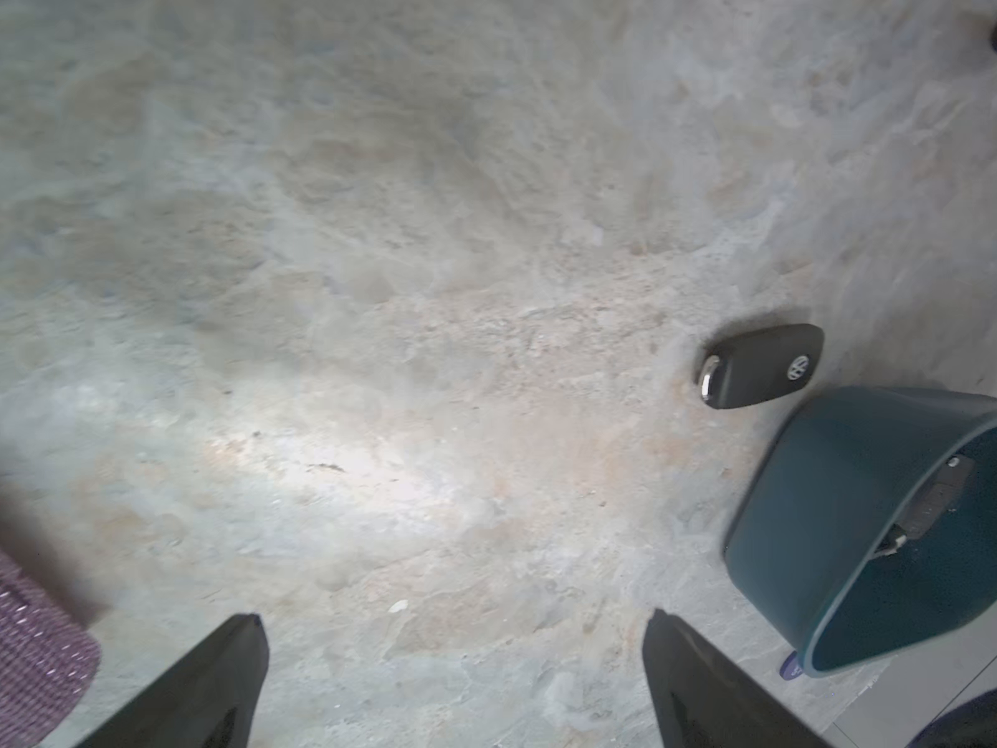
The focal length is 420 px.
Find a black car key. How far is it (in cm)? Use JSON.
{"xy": [762, 364], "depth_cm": 19.5}
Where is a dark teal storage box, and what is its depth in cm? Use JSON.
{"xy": [866, 442], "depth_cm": 20.7}
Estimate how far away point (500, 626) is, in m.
0.233
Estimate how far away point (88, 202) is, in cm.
10.8
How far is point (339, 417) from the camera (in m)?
0.155
